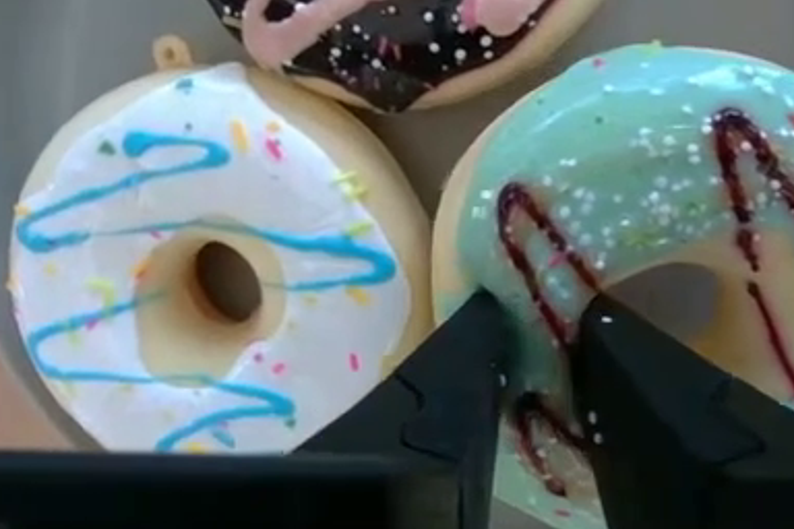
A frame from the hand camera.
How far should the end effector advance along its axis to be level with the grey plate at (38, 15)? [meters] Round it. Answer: 0.04 m
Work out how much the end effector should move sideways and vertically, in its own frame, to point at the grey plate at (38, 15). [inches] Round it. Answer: 4 in to the left, then 2 in up
